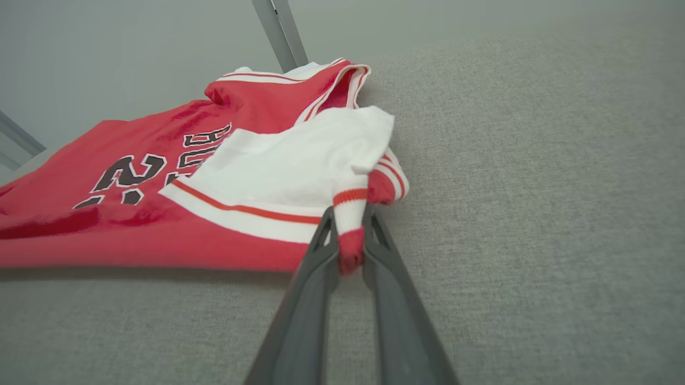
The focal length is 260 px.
Prompt: Say the depth of point <567, 99>. Reply in plain English.
Response: The camera is separated from point <567, 99> by 180 mm.

Prompt: How much farther from the viewer is point <457, 61> than point <322, 268>? Reply in plain English.
Response: In this image, point <457, 61> is behind point <322, 268> by roughly 186 mm.

Prompt: Estimate the distance from the camera to point <487, 133>. Reply in plain English.
Response: Relative to the camera, point <487, 133> sits at a depth of 174 mm.

Prompt: Does the gap between the lens and point <278, 33> exceed 200 mm?
Response: Yes

